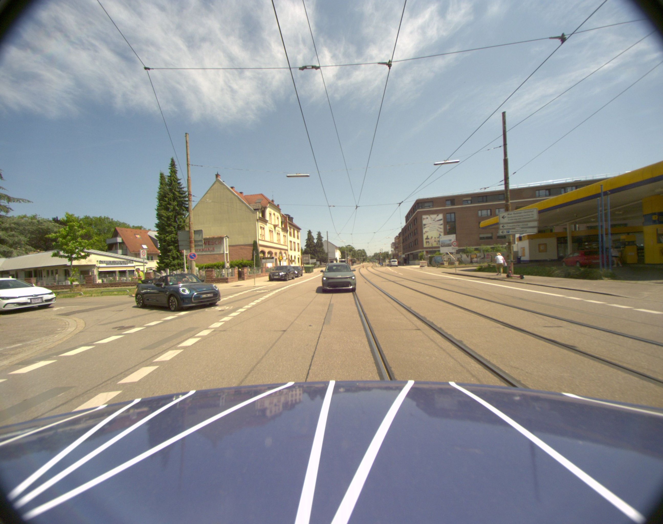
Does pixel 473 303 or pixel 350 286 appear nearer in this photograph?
pixel 473 303

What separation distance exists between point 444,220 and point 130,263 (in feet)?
206

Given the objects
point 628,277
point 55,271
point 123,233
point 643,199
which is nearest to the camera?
point 628,277

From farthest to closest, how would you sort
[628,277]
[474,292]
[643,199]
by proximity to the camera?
1. [643,199]
2. [628,277]
3. [474,292]

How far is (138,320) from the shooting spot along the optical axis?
7.93 metres

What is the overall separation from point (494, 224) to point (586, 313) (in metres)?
22.9

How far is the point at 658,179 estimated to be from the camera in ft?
36.5

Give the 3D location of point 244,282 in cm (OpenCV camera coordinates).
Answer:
(-916, 181, 2409)

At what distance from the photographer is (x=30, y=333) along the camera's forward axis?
672cm

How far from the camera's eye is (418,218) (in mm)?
61280

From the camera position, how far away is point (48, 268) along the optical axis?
92.6 feet

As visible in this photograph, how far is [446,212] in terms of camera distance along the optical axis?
195 ft

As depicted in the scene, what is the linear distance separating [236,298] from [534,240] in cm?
3426

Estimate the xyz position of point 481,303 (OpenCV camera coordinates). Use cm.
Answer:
(512, 134, 802)

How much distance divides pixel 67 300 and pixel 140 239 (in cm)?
4748

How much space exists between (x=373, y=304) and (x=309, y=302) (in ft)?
9.32

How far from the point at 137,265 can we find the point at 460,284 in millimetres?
35431

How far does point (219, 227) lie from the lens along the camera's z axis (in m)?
37.8

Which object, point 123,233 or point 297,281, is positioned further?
point 123,233

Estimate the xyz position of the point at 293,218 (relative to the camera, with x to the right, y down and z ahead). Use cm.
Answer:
(-1006, -1164, 5905)

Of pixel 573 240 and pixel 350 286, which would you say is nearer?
pixel 350 286

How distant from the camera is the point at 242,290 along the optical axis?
54.0 feet

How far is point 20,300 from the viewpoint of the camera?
945cm
